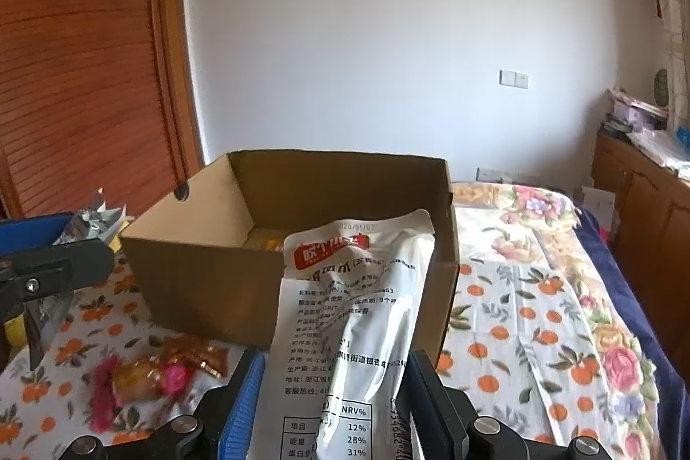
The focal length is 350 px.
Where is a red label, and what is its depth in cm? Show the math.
Pixel: (306, 255)
Edge pixels: (294, 259), (367, 235)
Size in the image = √((367 − 294)² + (259 − 235)²) = 77 px
Physical size ≈ 3.5 cm
Distance = focal length × physical size ÷ size in the image = 350 × 3.5 ÷ 77 = 15.9 cm
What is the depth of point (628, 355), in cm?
55.3
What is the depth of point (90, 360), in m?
0.32
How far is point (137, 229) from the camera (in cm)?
31.7
